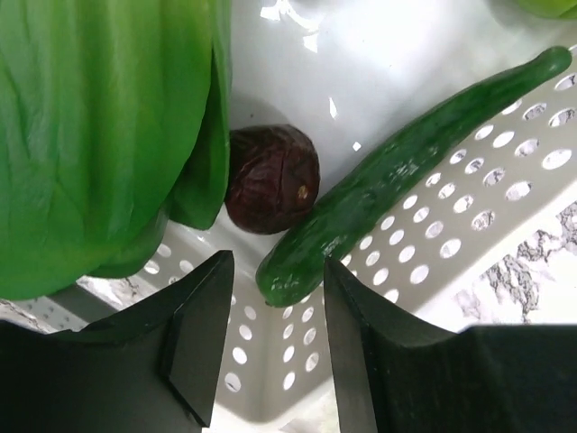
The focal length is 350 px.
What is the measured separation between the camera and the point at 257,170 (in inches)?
5.64

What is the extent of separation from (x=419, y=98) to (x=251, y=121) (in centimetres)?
8.4

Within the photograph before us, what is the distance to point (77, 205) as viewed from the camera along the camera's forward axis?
0.353ft

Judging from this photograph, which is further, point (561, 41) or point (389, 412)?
point (561, 41)

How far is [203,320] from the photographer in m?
0.10

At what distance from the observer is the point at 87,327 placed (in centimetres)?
7.2

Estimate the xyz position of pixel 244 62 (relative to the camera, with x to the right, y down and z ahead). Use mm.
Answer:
(-22, -76, 169)

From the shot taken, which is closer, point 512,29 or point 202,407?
point 202,407

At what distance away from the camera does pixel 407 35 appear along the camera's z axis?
0.16 metres

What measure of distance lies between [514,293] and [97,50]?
0.24 metres

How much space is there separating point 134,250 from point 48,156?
0.05m

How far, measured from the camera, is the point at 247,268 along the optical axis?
215mm

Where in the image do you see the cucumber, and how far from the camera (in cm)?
(406, 172), 16.3 cm

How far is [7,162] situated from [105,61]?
45 mm

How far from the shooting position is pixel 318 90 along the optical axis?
0.569 ft

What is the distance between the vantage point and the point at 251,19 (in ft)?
0.53

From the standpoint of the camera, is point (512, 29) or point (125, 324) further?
point (512, 29)

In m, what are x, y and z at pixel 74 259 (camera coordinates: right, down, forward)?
(-0.073, 0.013, 0.118)
